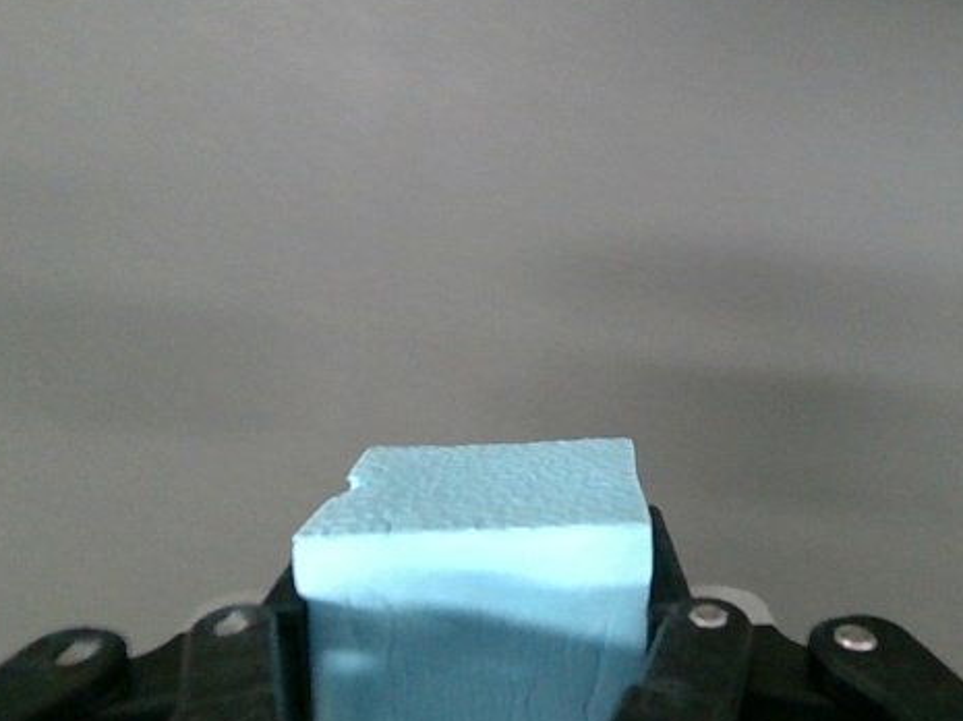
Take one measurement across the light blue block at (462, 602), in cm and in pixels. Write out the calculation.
Real size: about 5.2 cm
Opposite edges: (309, 602), (647, 602)
Apparent size = 647 - 309 = 338 px
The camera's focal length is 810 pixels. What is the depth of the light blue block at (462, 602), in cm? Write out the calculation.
Distance = focal length * real size / apparent size = 810 * 5.2 / 338 = 12.5 cm
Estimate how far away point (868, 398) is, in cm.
43.0
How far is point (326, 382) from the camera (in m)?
0.438
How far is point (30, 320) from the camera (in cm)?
43.6
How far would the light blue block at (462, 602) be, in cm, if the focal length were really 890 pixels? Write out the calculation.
Distance = focal length * real size / apparent size = 890 * 5.2 / 338 = 13.7 cm
